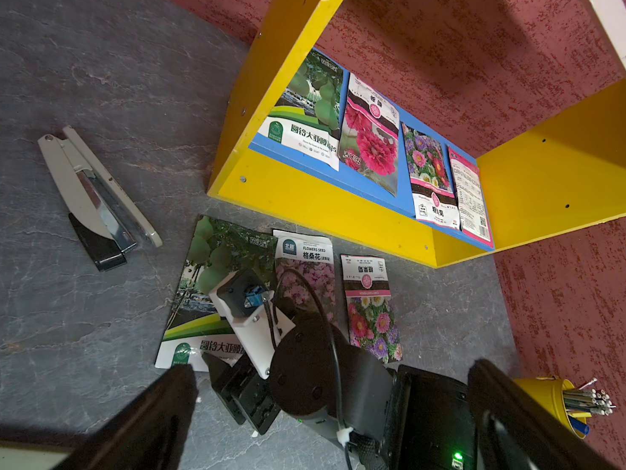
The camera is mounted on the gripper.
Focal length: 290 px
Suppose wrapping paper unrolled sideways across the frame reached the white stapler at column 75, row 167 first and the mixed-flower seed packet at column 372, row 320 second. Which edge, right or left, did it start at?
=> left
Starting at the white stapler in the picture, which horizontal direction leads away from the mixed-flower seed packet at column 372, row 320, left or right?
=> left
Applying a synthetic depth-of-field filter focused right near the lens, which would lose more detail, the mixed-flower seed packet at column 372, row 320 or the white stapler?
=> the mixed-flower seed packet
Towing the white stapler and the mixed-flower seed packet at column 372, row 320 away from the lens together, is the white stapler the trailing one?
=> yes
If the image is revealed gradually from the bottom up, which of the white stapler or the mixed-flower seed packet at column 372, row 320 appears last?
=> the white stapler
